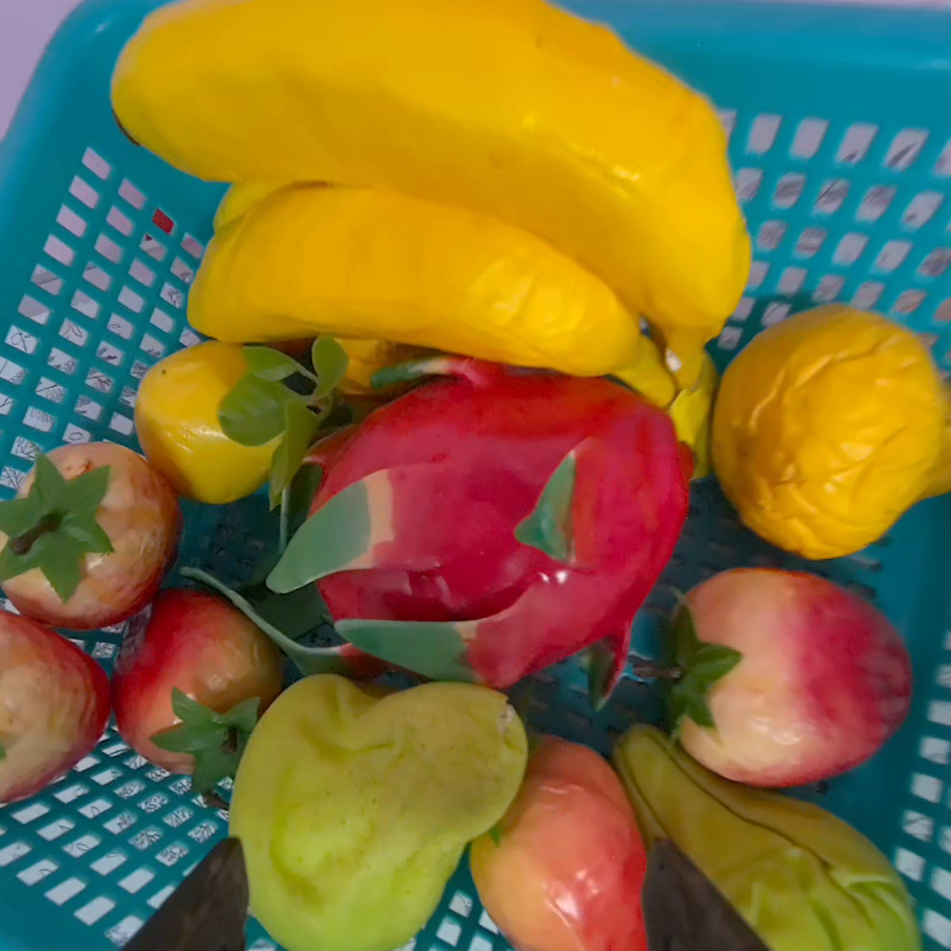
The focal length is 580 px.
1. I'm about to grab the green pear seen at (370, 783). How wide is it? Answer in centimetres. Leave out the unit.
6.3
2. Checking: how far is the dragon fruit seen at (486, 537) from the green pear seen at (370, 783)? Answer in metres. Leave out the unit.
0.063
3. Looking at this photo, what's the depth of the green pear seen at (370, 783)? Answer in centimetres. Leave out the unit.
14.3
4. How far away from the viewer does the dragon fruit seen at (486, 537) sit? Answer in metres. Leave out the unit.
0.137
